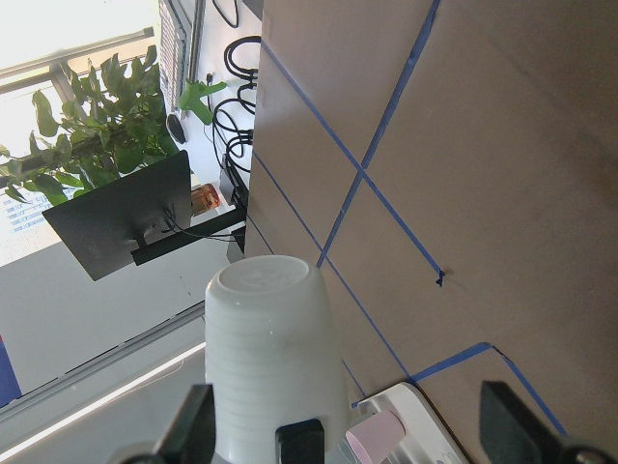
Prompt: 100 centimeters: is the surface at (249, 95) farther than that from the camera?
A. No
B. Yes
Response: A.

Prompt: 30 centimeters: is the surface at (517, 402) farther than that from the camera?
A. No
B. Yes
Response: A.

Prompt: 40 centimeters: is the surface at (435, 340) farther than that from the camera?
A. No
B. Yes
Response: B.

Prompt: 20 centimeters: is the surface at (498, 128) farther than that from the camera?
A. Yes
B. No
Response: A.

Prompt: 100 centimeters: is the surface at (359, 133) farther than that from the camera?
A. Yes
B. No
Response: B.

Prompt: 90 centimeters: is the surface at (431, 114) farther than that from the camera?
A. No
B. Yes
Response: A.

